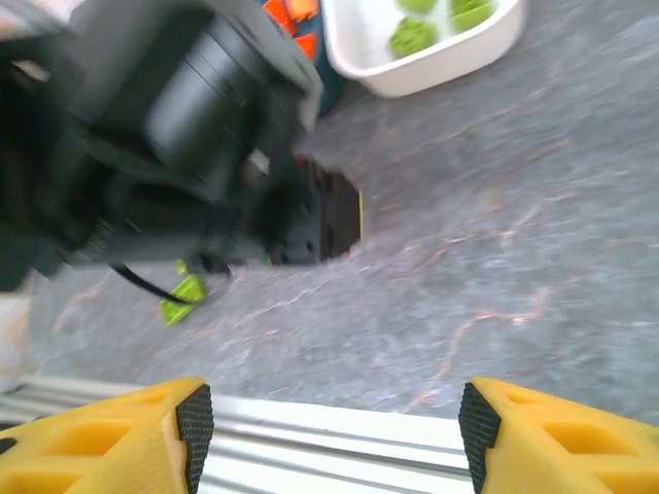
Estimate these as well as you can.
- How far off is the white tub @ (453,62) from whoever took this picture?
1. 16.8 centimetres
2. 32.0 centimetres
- 2
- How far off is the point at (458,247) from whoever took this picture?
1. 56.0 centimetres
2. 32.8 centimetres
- 2
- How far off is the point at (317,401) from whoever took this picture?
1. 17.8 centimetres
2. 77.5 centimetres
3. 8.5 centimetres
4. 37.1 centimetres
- 4
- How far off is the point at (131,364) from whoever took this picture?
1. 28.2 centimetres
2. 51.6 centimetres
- 2
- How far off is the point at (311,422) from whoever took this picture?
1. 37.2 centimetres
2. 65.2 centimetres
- 1
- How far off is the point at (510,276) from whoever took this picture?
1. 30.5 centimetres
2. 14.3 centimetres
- 1
